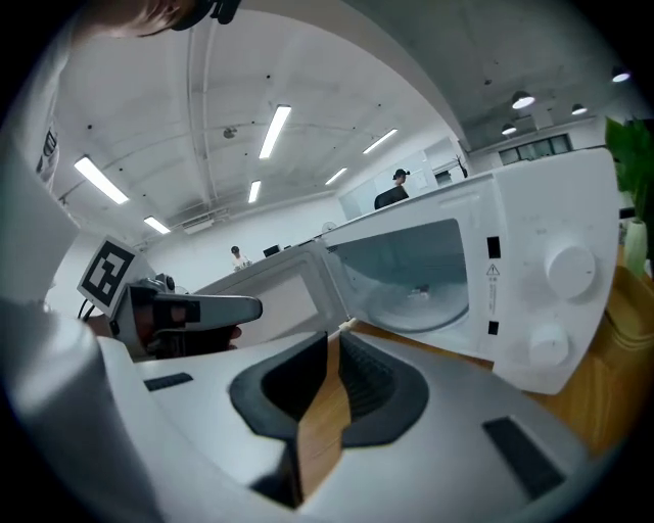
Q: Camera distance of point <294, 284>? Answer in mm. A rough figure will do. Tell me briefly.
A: Estimated at 340 millimeters.
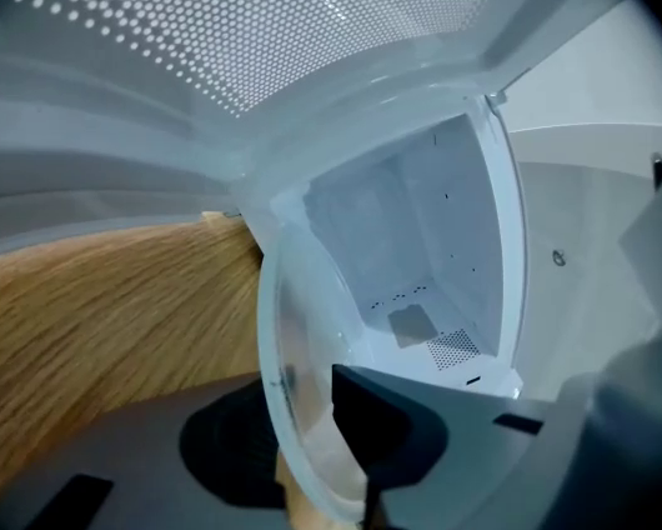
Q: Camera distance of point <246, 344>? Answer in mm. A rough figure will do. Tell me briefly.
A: Estimated at 120 millimeters.
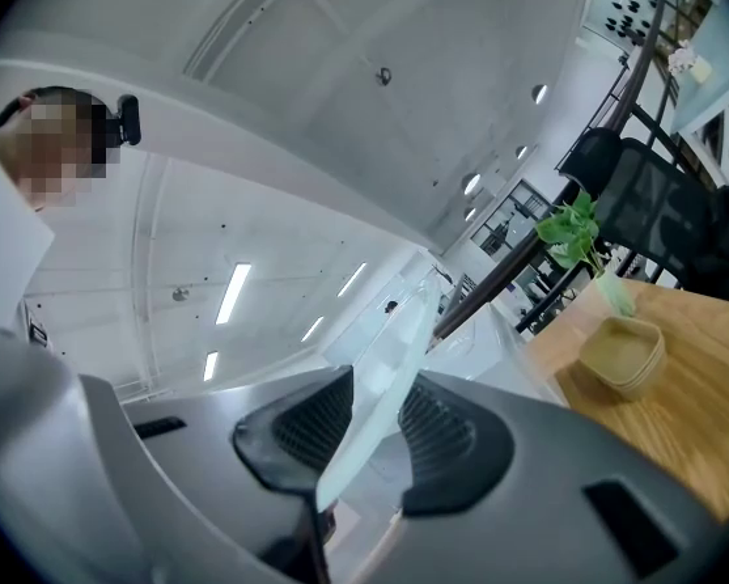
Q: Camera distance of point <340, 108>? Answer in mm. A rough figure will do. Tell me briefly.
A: Estimated at 1456 millimeters.
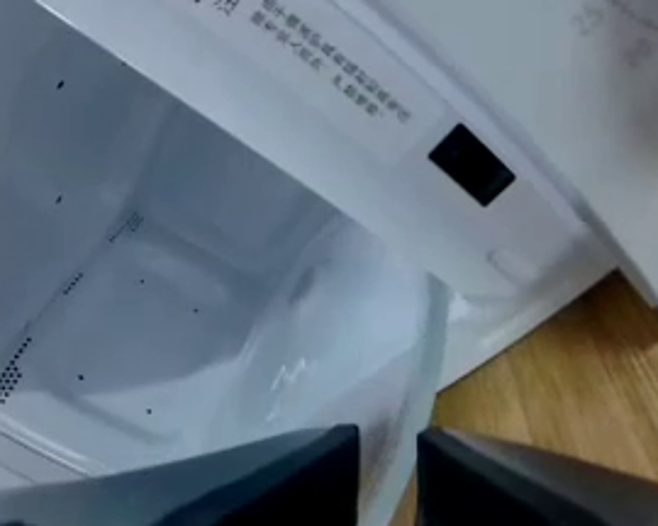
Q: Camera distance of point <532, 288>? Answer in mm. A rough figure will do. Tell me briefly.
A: Estimated at 103 millimeters.
